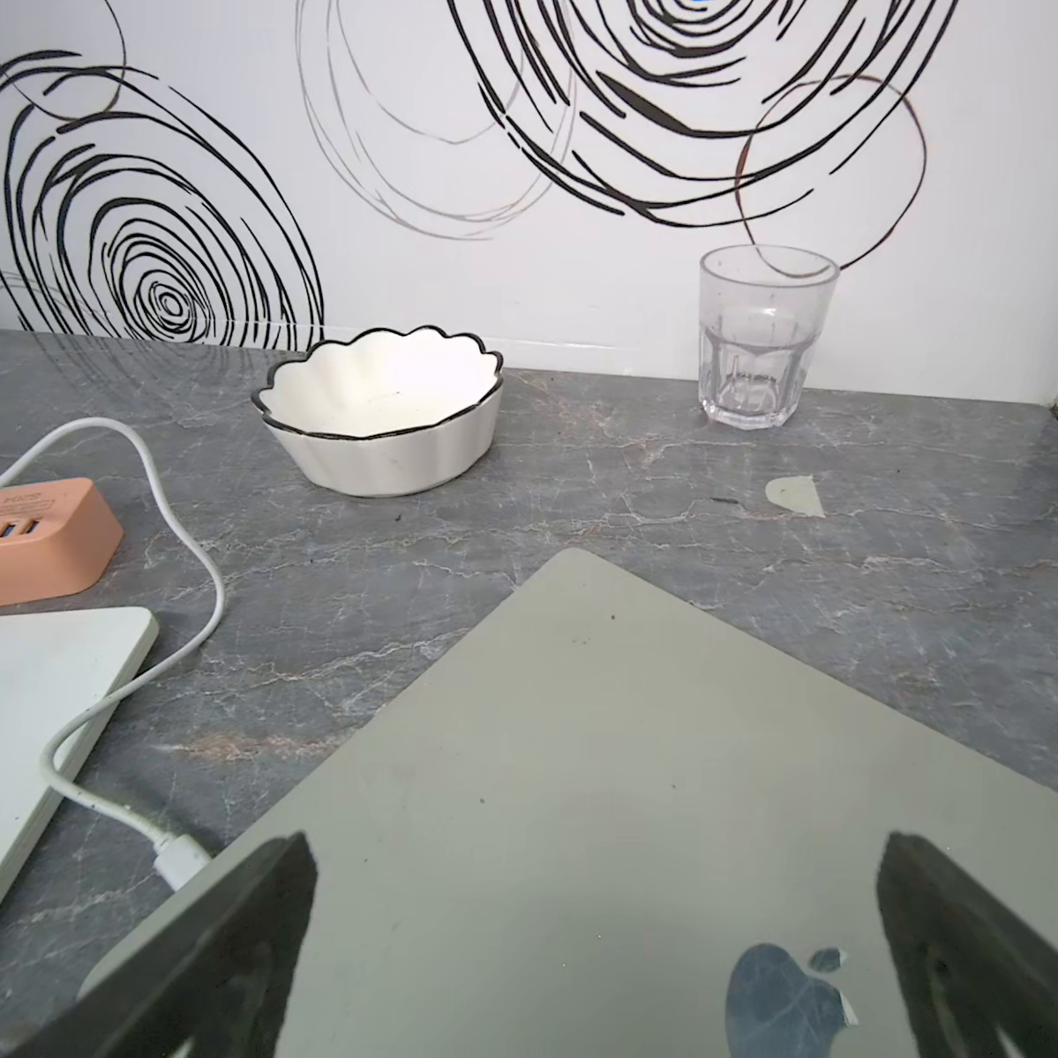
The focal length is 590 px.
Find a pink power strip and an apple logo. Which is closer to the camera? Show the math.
Pink power strip: pixel (24, 545), depth ~ 26.0 cm
Apple logo: pixel (788, 1012), depth ~ 14.9 cm
Depths: 14.9 < 26.0
Closer to the camera: apple logo
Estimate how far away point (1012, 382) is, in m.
0.455
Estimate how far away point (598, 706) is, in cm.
21.7
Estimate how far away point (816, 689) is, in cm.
22.2
